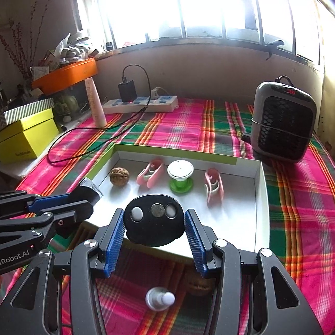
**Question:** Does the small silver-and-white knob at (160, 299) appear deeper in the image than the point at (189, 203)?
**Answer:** no

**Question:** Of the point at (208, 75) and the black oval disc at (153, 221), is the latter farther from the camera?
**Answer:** no

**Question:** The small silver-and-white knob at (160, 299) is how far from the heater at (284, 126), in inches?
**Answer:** They're about 11.2 inches apart.

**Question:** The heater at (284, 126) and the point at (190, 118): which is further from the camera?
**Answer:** The point at (190, 118) is farther.

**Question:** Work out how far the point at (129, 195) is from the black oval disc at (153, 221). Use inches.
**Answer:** The distance is about 4.7 inches.

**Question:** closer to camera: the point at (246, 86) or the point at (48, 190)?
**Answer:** The point at (48, 190) is nearer.

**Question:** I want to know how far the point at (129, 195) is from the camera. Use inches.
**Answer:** Its depth is about 8.7 inches.

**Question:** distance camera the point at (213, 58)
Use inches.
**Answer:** 17.1 inches from the camera.

